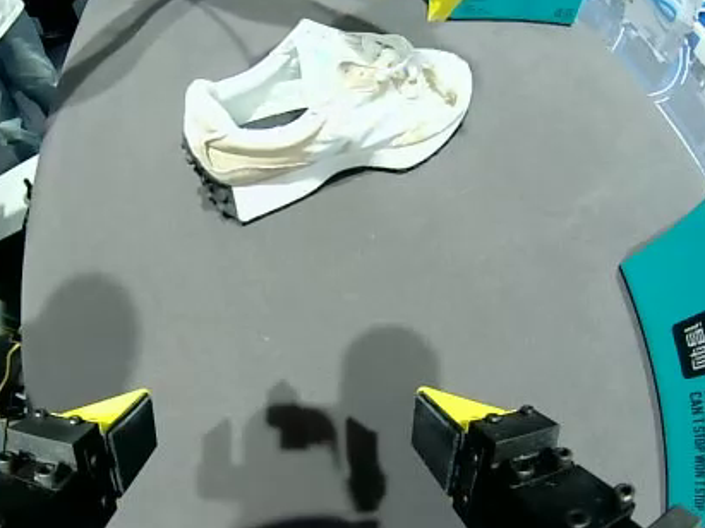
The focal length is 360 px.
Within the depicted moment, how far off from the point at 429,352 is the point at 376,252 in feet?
0.302

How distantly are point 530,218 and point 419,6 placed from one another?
38.3cm

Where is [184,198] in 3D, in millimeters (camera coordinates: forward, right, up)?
(314, -157, 64)

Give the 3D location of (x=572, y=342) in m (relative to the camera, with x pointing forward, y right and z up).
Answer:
(0.280, 0.202, -0.068)

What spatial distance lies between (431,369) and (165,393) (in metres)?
0.210

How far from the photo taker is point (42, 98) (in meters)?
0.827

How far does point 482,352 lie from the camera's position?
0.275m

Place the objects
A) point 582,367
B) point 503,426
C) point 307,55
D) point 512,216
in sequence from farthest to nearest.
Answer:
1. point 512,216
2. point 582,367
3. point 307,55
4. point 503,426

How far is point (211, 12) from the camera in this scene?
1.452 feet

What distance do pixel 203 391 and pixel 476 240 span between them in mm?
260

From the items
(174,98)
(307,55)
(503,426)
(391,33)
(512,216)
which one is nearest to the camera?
(503,426)

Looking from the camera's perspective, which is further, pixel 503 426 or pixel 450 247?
pixel 450 247

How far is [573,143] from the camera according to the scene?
0.366 m

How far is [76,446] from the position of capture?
0.055 m

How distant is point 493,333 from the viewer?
0.281 metres

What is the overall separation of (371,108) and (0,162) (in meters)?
1.799

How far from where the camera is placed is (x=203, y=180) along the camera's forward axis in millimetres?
317

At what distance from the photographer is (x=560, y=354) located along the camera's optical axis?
0.276 meters

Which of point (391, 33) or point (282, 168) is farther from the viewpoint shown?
point (391, 33)

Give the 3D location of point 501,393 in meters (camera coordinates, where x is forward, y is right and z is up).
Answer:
(0.263, 0.124, -0.102)

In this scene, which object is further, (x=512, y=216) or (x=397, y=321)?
(x=512, y=216)

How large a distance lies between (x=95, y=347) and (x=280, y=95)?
0.921 feet

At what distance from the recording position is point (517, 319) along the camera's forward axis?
0.286m
